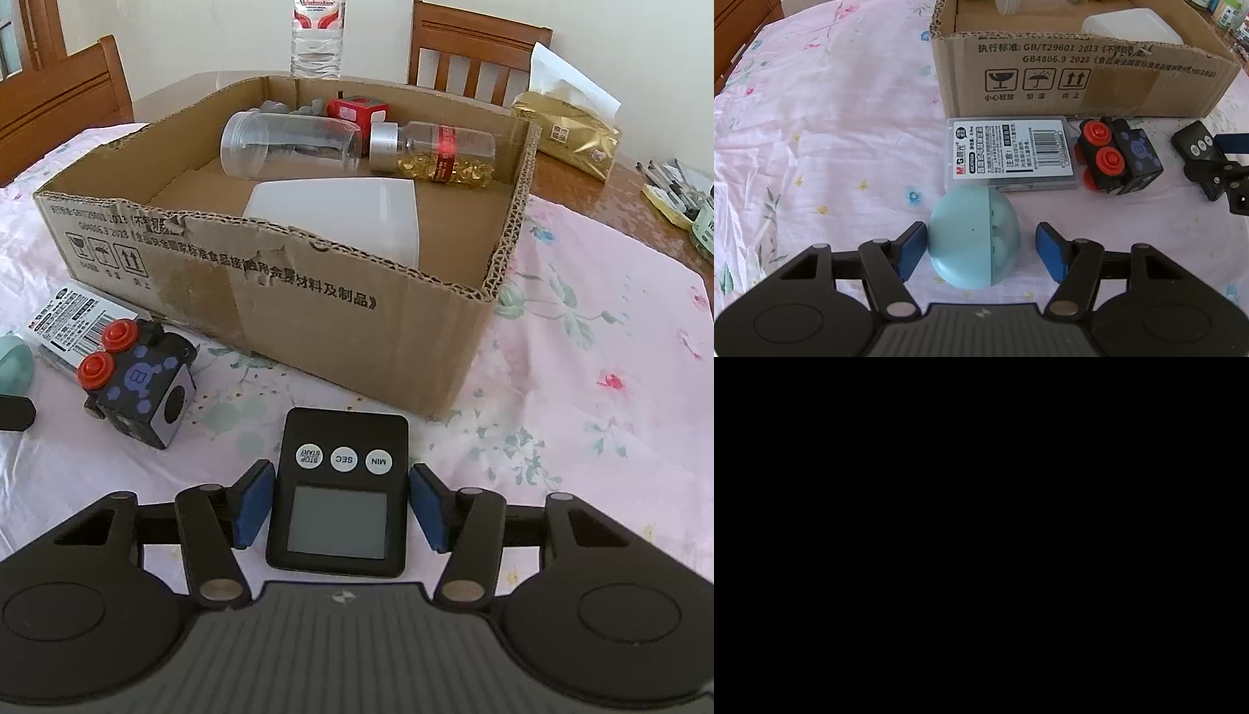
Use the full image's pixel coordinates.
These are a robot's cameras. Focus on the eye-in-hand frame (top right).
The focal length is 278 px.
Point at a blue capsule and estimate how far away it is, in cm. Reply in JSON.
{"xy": [972, 235], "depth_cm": 13.2}
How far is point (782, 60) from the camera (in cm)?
24.8
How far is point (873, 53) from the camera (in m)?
0.242
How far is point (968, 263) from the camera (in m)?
0.128
